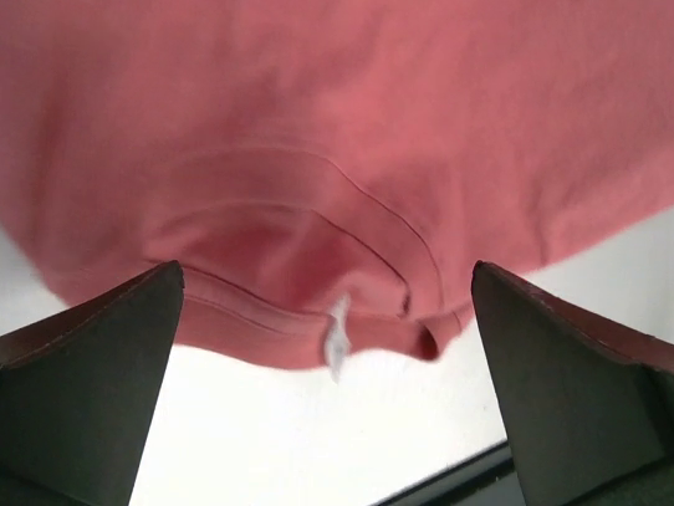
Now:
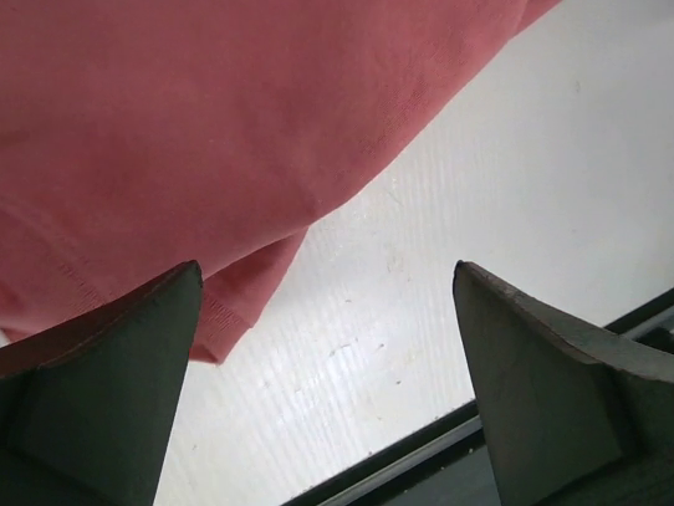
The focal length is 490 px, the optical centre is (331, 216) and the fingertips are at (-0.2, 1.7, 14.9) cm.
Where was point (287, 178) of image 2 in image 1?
[531, 220]
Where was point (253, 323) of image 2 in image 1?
[462, 329]
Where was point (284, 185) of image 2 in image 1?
[525, 227]
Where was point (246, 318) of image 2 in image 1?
[462, 324]
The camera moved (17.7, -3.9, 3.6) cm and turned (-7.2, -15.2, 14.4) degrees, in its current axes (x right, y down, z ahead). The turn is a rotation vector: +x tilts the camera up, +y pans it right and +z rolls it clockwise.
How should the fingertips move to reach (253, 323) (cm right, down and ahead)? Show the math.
Match in image 1: (462, 329)
Lens distortion: small
Corrected for the turn = (462, 329) rotated by (7.2, 15.2, -14.4) degrees = (631, 219)
Shift in x = 631 - 253 = 378 px
Pixels from centre = 631 - 331 = 300 px
Depth = (focal length * move right - pixels from centre * move ahead) / shift = (490 * 17.7 - 300 * 3.6) / 378 = (8673 - 1080) / 378 = 7593 / 378 = 20.1 cm
Right of the camera = (x - centre x) * depth / focal length = (253 - 331) * 20.1 / 490 = -3.2 cm
Down from the camera = (y - centre y) * depth / focal length = (323 - 216) * 20.1 / 490 = 4.4 cm
Offset = (right, down, depth) - fingertips = (-3.2, 4.4, 20.1) - (-0.2, 1.7, 14.9) = (-3.0, 2.7, 5.2) cm
Would closing now pinch that exact spot? no
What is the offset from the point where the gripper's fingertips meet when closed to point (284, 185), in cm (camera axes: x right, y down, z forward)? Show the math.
Match in image 1: (525, 227)
Lens distortion: small
Corrected for the turn = (525, 227) rotated by (7.2, 15.2, -14.4) degrees = (687, 87)
Shift in x = 687 - 284 = 403 px
Pixels from centre = 687 - 331 = 356 px
Depth = (focal length * move right - pixels from centre * move ahead) / shift = (490 * 17.7 - 356 * 3.6) / 403 = (8673 - 1281.6) / 403 = 7391.4 / 403 = 18.3 cm
Right of the camera = (x - centre x) * depth / focal length = (284 - 331) * 18.3 / 490 = -1.8 cm
Down from the camera = (y - centre y) * depth / focal length = (185 - 216) * 18.3 / 490 = -1.2 cm
Offset = (right, down, depth) - fingertips = (-1.8, -1.2, 18.3) - (-0.2, 1.7, 14.9) = (-1.6, -2.9, 3.4) cm
Would closing now pinch that exact spot? no
